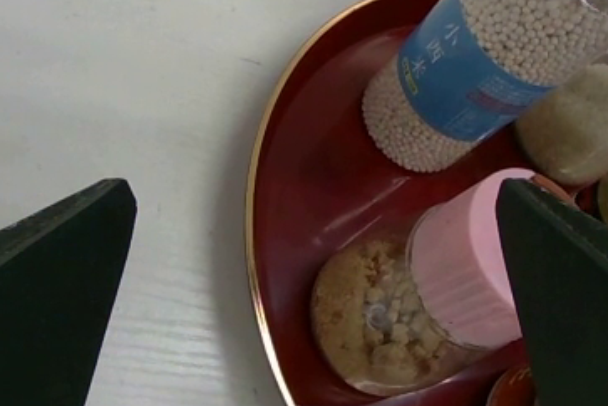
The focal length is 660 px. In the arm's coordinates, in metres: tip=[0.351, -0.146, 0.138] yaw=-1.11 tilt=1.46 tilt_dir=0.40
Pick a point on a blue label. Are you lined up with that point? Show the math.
Blue label: at (454, 86)
Going straight down, the gripper lands at: (179, 327)
Error right in the image ≈ 0.082 m
Error up in the image ≈ 0.085 m
Image right, in the arm's axes = (cos(yaw), sin(yaw)) = (cos(-1.11), sin(-1.11)) = (0.445, -0.896)
Image up, in the arm's axes = (-sin(yaw), cos(yaw)) = (0.896, 0.445)
Move = error right * image right + error up * image up = 0.082 * (0.445, -0.896) + 0.085 * (0.896, 0.445) = (0.113, -0.036) m
Goal = tip + move = (0.351, -0.146) + (0.113, -0.036) = (0.464, -0.182) m
Distance to move = sqrt(0.113^2 + (-0.036)^2) = 0.119 m
Lined up (within 0.02 m)? 0.119 >= 0.02, so no
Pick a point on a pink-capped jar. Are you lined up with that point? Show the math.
Pink-capped jar: at (414, 301)
Going straight down, the gripper lands at: (179, 327)
Error right in the image ≈ 0.059 m
Error up in the image ≈ -0.003 m
Image right, in the arm's axes = (cos(yaw), sin(yaw)) = (cos(-1.11), sin(-1.11)) = (0.445, -0.896)
Image up, in the arm's axes = (-sin(yaw), cos(yaw)) = (0.896, 0.445)
Move = error right * image right + error up * image up = 0.059 * (0.445, -0.896) + (-0.003) * (0.896, 0.445) = (0.024, -0.054) m
Goal = tip + move = (0.351, -0.146) + (0.024, -0.054) = (0.375, -0.200) m
Distance to move = sqrt(0.024^2 + (-0.054)^2) = 0.059 m
Lined up (within 0.02 m)? 0.059 >= 0.02, so no
